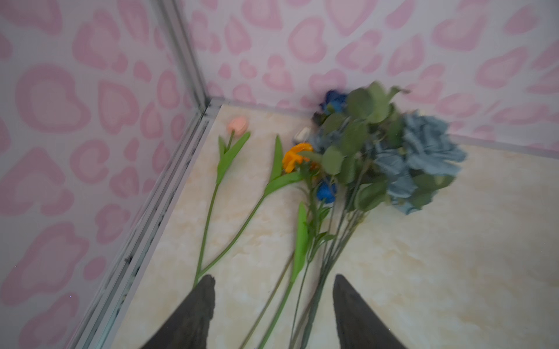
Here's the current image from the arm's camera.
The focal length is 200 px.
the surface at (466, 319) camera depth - 26.1 cm
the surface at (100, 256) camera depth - 31.3 cm
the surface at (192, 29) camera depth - 37.1 cm
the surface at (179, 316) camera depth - 6.8 cm
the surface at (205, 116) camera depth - 46.2 cm
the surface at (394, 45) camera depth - 32.0 cm
